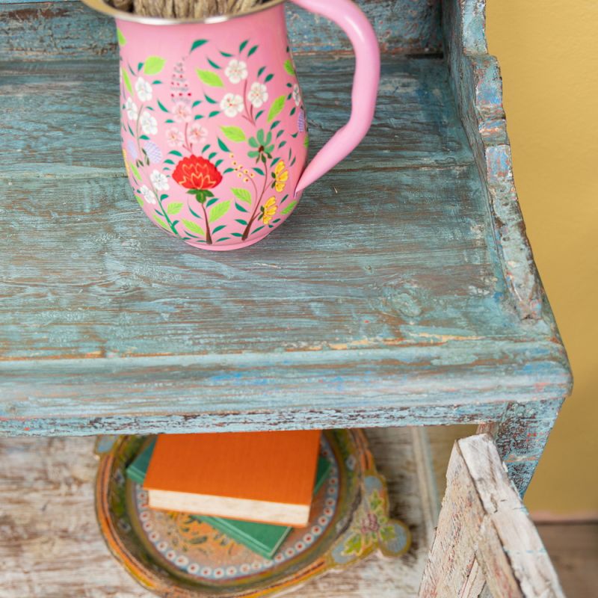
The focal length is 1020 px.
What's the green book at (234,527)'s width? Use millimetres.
126 millimetres
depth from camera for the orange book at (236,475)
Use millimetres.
1060 millimetres
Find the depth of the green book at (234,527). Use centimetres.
107.1 centimetres
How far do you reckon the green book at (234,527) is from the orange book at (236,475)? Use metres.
0.058 metres
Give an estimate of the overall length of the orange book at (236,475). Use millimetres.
174 millimetres
